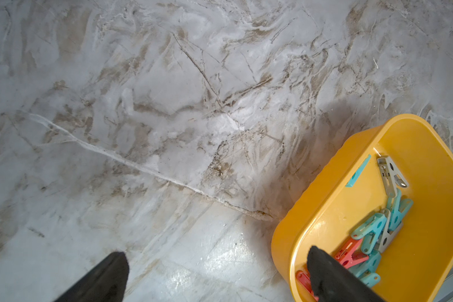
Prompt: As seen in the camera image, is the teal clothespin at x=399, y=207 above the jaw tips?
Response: yes

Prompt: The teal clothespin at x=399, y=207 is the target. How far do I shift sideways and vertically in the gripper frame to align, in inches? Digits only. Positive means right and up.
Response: [10.5, -4.2]

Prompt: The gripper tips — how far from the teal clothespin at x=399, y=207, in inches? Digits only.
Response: 12.8

